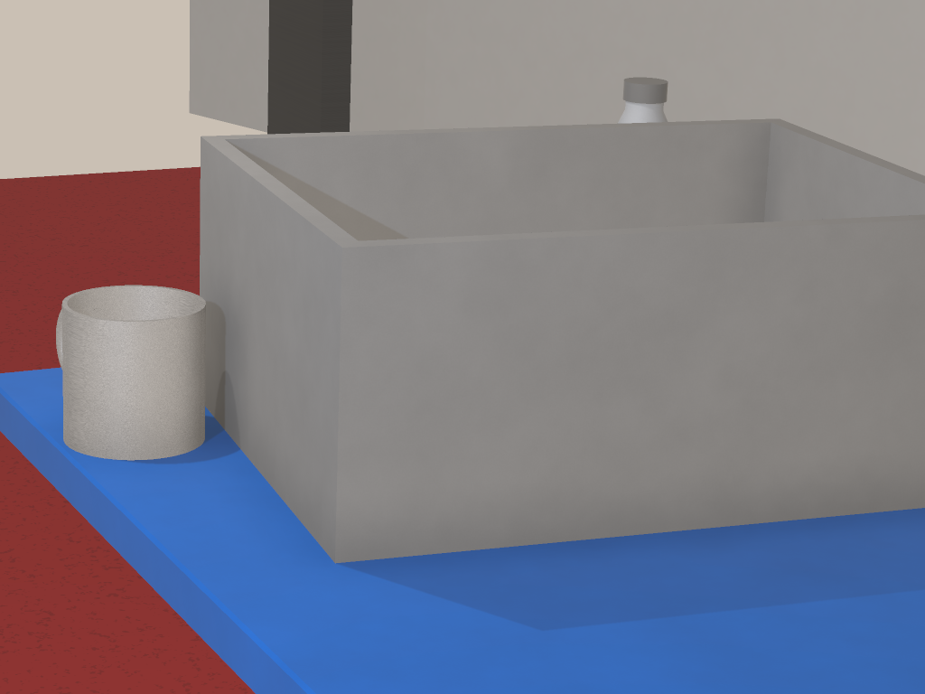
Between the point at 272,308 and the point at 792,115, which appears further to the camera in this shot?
the point at 792,115

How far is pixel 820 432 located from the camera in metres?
1.32

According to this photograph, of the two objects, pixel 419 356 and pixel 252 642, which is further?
pixel 419 356

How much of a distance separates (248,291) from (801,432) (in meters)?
0.33

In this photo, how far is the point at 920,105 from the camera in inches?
201.92

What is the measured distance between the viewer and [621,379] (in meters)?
1.27

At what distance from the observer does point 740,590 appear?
48.19 inches

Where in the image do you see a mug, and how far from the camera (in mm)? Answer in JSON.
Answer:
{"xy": [133, 371], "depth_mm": 1375}

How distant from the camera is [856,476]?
133.7cm

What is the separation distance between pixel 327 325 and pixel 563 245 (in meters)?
0.13

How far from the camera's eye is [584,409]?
1267mm

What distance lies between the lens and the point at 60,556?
3506 mm

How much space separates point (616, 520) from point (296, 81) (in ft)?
11.18

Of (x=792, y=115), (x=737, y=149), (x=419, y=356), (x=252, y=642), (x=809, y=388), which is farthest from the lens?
(x=792, y=115)

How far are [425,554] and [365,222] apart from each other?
314 mm

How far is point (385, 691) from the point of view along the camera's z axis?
1086mm

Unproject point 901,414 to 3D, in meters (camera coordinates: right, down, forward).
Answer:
(0.248, 0.038, 1.336)

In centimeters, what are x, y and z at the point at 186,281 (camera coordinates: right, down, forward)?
(-59.5, -14.1, 510.2)
